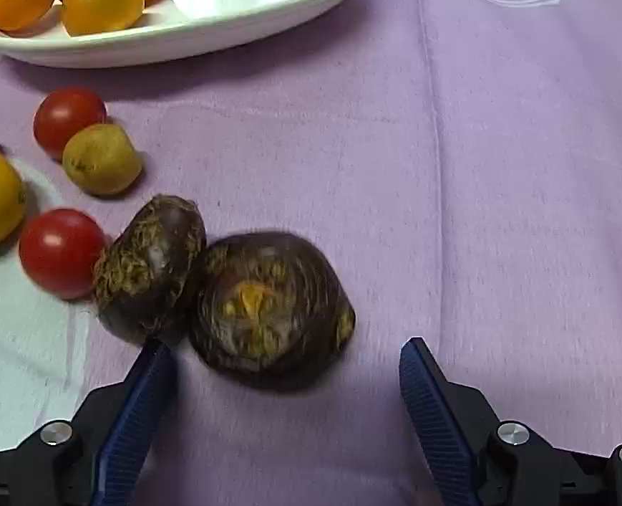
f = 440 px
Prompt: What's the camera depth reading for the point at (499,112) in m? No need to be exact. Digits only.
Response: 0.18

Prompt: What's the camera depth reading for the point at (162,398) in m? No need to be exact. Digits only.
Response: 0.11

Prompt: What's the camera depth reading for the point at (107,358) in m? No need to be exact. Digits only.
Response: 0.12

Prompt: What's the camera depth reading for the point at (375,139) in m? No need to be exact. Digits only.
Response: 0.17

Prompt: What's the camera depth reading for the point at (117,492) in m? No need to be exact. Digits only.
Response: 0.07

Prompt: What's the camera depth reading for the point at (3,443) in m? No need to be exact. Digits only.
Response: 0.10

